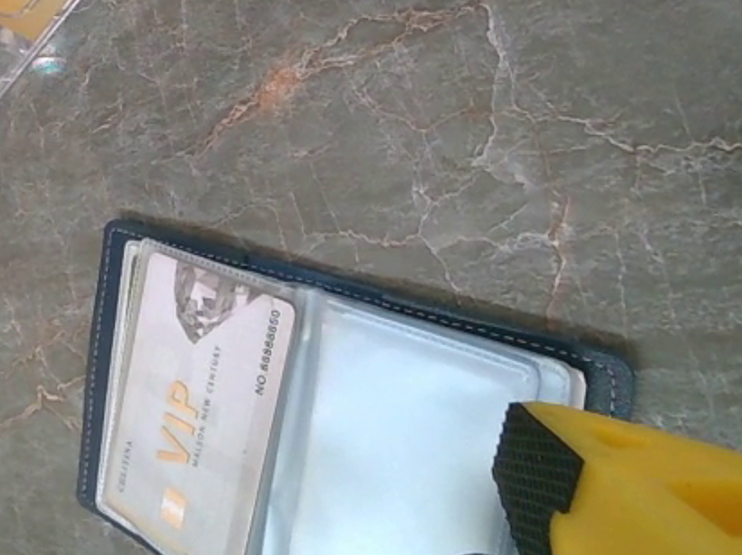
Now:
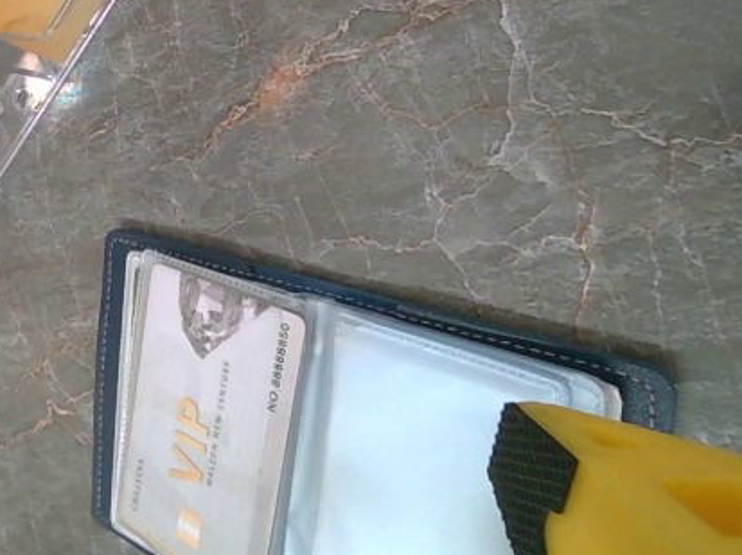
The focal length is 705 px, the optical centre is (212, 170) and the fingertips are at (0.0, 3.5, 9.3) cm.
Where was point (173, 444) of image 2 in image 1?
[162, 426]
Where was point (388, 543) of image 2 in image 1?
[366, 521]
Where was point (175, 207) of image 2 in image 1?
[173, 200]
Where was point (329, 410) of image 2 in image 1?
[314, 394]
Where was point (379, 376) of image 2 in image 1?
[364, 361]
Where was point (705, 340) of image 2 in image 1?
[662, 330]
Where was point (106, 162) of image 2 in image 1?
[108, 156]
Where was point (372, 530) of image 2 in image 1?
[351, 509]
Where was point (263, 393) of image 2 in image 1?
[251, 377]
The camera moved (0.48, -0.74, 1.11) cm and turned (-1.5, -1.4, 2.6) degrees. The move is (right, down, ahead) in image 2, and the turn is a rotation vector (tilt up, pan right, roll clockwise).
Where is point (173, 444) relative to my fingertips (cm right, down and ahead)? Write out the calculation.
Match in image 1: (162, 426)
Lens distortion: small
Corrected for the turn = (162, 426) rotated by (1.5, 1.4, -2.6) degrees = (191, 407)
Parallax in y = 407 - 444 = -37 px
Pixels from centre = 407 - 170 = 237 px
Depth = (focal length * move down - pixels from centre * move ahead) / parallax = (705 * (-0.74) - 237 * 1.11) / (-37) = (-521.7 - 263.07) / (-37) = -784.77 / (-37) = 21.2 cm
Right of the camera = (x - centre x) * depth / focal length = (173 - 212) * 21.2 / 705 = -1.2 cm
Down from the camera = (y - centre y) * depth / focal length = (444 - 170) * 21.2 / 705 = 8.2 cm
From the fingertips = (right, down, depth) - fingertips = (-1.2, 8.2, 21.2) - (0.0, 3.5, 9.3) = (-1.2, 4.7, 11.9) cm
Between the fingers? no
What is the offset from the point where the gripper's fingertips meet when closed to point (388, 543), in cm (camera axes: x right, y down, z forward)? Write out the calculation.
Match in image 1: (366, 521)
Lens distortion: small
Corrected for the turn = (366, 521) rotated by (1.5, 1.4, -2.6) degrees = (397, 493)
Parallax in y = 493 - 543 = -50 px
Pixels from centre = 493 - 170 = 323 px
Depth = (focal length * move down - pixels from centre * move ahead) / parallax = (705 * (-0.74) - 323 * 1.11) / (-50) = (-521.7 - 358.53) / (-50) = -880.23 / (-50) = 17.6 cm
Right of the camera = (x - centre x) * depth / focal length = (388 - 212) * 17.6 / 705 = 4.4 cm
Down from the camera = (y - centre y) * depth / focal length = (543 - 170) * 17.6 / 705 = 9.3 cm
From the fingertips = (right, down, depth) - fingertips = (4.4, 9.3, 17.6) - (0.0, 3.5, 9.3) = (4.4, 5.8, 8.3) cm
Between the fingers? no
